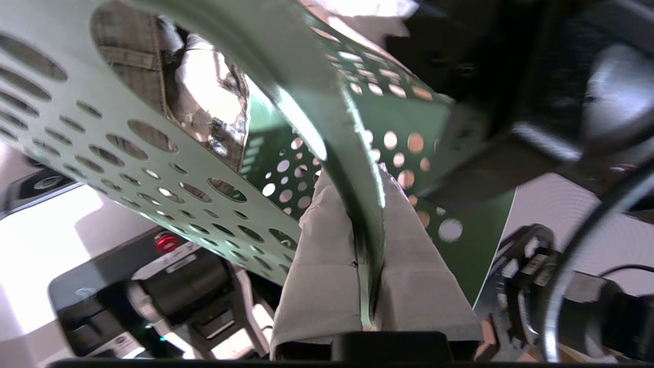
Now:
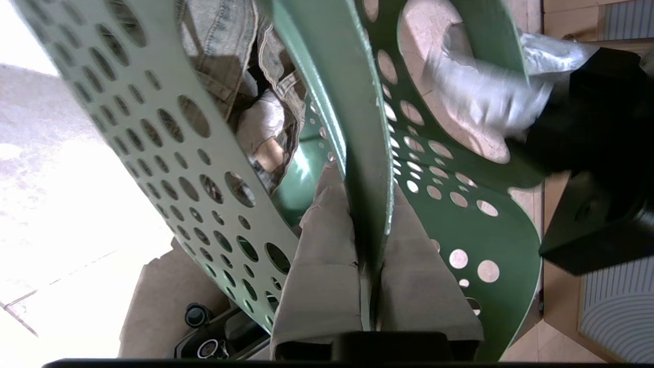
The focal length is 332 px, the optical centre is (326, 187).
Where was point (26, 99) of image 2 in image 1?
out of view
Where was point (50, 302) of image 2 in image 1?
out of view
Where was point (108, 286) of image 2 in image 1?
out of view
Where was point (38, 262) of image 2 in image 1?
out of view
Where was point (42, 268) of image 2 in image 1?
out of view
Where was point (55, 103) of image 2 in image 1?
out of view
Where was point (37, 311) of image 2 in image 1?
out of view
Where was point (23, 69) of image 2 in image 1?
out of view
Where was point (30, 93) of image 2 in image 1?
out of view
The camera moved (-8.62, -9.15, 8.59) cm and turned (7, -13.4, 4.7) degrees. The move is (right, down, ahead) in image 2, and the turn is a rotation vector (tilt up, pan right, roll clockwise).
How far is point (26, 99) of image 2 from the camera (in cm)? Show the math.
In image 1: out of view, so can't triangulate
Depth ≈ 34.5 cm
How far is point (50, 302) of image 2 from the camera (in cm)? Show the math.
In image 1: out of view, so can't triangulate
Depth ≈ 46.4 cm
